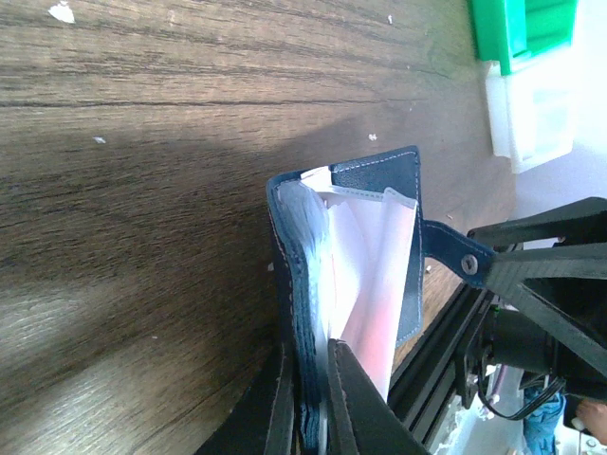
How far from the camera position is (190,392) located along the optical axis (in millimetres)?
123

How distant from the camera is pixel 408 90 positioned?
0.830 feet

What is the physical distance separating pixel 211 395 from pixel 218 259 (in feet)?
0.158

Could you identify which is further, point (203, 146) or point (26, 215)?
point (203, 146)

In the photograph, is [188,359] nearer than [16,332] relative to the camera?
No

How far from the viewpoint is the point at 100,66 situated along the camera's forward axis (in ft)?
0.317

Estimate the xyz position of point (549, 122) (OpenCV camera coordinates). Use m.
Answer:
(0.309, -0.138, 0.468)

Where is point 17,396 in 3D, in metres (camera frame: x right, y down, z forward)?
(-0.067, 0.038, 0.085)

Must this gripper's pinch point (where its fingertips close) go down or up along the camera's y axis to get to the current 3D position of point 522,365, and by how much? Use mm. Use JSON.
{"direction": "down", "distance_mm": 108}

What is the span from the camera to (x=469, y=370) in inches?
14.19

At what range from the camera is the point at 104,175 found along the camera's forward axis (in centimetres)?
9.9

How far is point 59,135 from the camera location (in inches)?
3.53

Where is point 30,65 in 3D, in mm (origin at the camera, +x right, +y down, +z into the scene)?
(-64, -38, 85)

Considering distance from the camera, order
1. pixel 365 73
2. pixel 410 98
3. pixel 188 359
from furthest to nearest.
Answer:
pixel 410 98 → pixel 365 73 → pixel 188 359

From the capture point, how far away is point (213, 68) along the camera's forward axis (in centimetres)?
12.5

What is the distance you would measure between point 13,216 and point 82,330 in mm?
33

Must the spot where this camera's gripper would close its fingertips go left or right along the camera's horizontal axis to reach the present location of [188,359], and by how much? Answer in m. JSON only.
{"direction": "left", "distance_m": 0.040}

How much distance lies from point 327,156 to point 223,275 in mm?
81

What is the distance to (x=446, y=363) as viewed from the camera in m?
0.335

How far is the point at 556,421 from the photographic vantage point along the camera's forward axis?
737mm

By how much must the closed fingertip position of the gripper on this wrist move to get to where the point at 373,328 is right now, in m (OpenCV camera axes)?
(0.022, -0.001, 0.033)

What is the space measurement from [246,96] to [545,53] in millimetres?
363

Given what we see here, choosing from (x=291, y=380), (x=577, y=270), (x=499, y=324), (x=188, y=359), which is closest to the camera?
(x=291, y=380)

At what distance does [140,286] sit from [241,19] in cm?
10.0

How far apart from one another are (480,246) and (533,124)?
0.324m

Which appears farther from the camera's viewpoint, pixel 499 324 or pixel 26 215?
pixel 499 324

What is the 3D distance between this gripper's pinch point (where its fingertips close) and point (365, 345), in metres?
0.036
